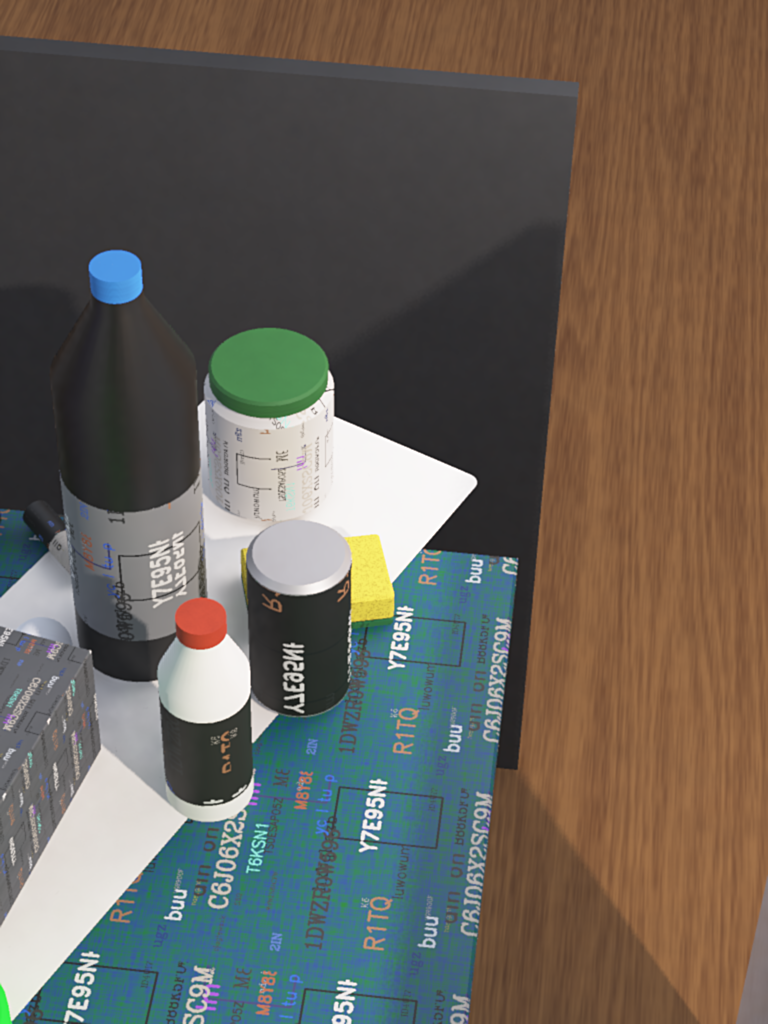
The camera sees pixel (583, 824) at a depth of 2.27 metres.
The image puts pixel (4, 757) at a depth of 1.37 metres.
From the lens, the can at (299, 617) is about 1.45 metres away.
